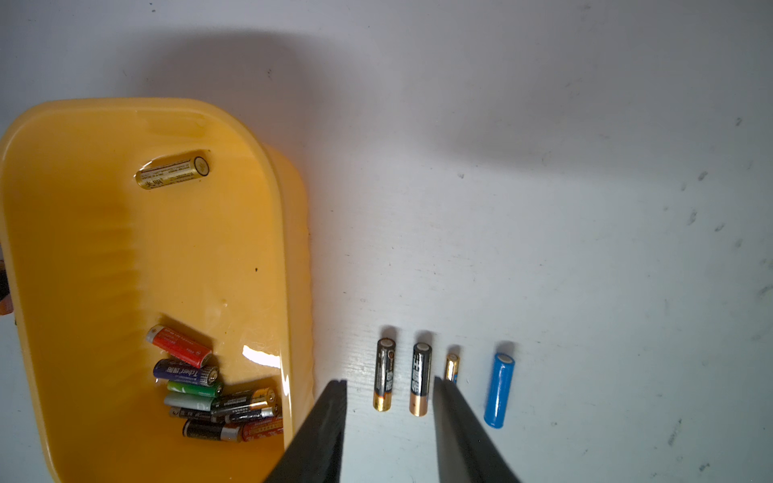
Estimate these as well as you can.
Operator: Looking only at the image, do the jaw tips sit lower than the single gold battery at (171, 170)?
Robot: Yes.
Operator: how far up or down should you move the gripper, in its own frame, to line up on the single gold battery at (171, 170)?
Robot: Shift 0.044 m up.
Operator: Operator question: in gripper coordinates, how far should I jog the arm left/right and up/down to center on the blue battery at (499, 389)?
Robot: Shift 0.080 m right and 0.085 m down.
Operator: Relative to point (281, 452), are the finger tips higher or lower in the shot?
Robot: The finger tips are higher in the shot.
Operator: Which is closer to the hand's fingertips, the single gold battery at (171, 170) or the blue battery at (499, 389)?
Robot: Should be the blue battery.
